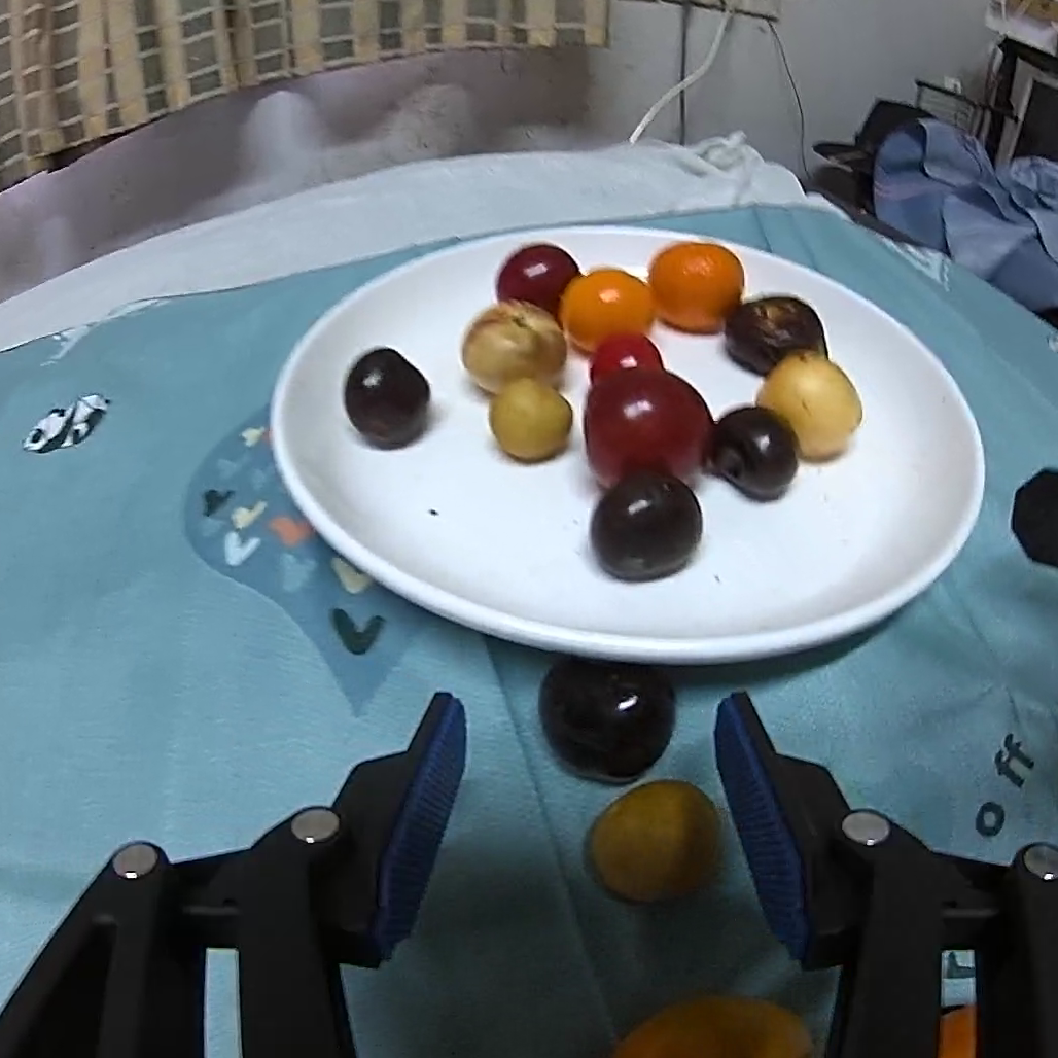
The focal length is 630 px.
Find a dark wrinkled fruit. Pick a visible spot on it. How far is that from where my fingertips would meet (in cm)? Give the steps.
Where the fingertips would meet: pixel (586, 709), depth ~ 13.1 cm
Dark wrinkled fruit: pixel (607, 715), depth ~ 13.4 cm
Forward = object depth - fingertip depth = 13.4 - 13.1 = 0.3 cm
Right of the fingertips ~ 0.5 cm
Down from the fingertips ~ 0.2 cm
Distance = sqrt(forward**2 + right**2 + down**2) = sqrt(0.3**2 + 0.5**2 + 0.2**2) = 0.6 cm
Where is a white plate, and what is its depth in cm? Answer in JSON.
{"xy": [470, 534], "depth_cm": 18.9}
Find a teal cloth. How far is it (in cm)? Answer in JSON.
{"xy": [64, 669], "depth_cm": 14.8}
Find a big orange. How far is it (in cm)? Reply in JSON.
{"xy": [699, 278], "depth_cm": 26.1}
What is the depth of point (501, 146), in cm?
88.8
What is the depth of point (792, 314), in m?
0.249
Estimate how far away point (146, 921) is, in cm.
5.1
